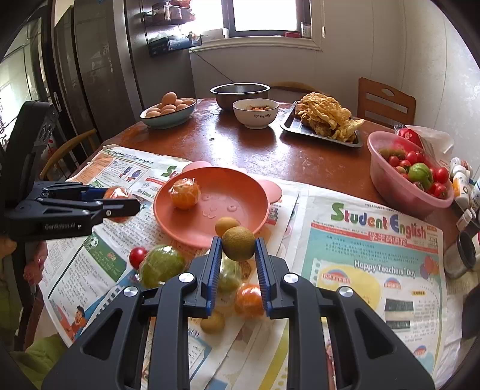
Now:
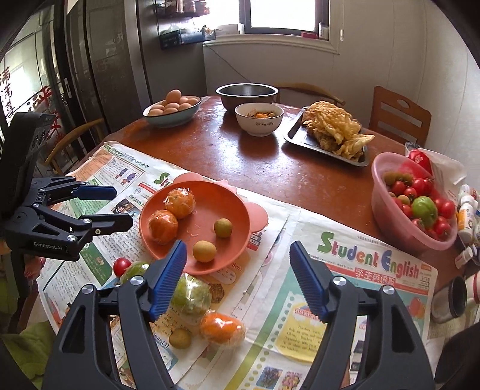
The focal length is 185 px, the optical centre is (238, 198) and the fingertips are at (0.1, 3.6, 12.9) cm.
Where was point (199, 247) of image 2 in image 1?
[222, 222]
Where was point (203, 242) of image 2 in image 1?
[225, 218]
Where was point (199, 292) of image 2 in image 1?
[230, 263]
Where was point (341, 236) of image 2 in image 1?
[350, 205]
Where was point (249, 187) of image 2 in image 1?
[256, 171]
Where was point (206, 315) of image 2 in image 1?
[241, 288]
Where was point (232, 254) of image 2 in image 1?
[254, 227]
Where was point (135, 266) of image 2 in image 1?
[155, 250]
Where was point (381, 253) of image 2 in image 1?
[389, 217]
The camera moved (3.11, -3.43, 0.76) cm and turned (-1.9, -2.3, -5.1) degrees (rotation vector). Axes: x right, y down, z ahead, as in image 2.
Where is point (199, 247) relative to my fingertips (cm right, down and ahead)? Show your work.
In image 1: (222, 222)
Lens distortion: small
Corrected for the turn = (222, 222) rotated by (1.9, 2.3, 5.1) degrees = (228, 215)
Disparity in y = 215 - 247 = -32 px
Pixels from centre = 215 - 198 = 17 px
Depth = (focal length · move down - pixels from centre · move ahead) / disparity = (185 · (-3.43) - 17 · 0.76) / (-32) = (-634.55 - 12.92) / (-32) = -647.47 / (-32) = 20.2 cm
Right of the camera ≈ -4.3 cm
Down from the camera ≈ 5.6 cm
From the fingertips = (right, down, depth) - fingertips = (-4.3, 5.6, 20.2) - (0.1, 3.6, 12.9) = (-4.4, 2.0, 7.3) cm
Would the fingertips close on that exact spot? no
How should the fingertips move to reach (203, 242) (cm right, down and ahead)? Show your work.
In image 1: (225, 218)
Lens distortion: small
Corrected for the turn = (225, 218) rotated by (1.9, 2.3, 5.1) degrees = (231, 211)
Disparity in y = 211 - 242 = -31 px
Pixels from centre = 211 - 198 = 13 px
Depth = (focal length · move down - pixels from centre · move ahead) / disparity = (185 · (-3.43) - 13 · 0.76) / (-31) = (-634.55 - 9.88) / (-31) = -644.43 / (-31) = 20.8 cm
Right of the camera ≈ -4.0 cm
Down from the camera ≈ 5.1 cm
From the fingertips = (right, down, depth) - fingertips = (-4.0, 5.1, 20.8) - (0.1, 3.6, 12.9) = (-4.1, 1.5, 7.9) cm
Would the fingertips close on that exact spot? no
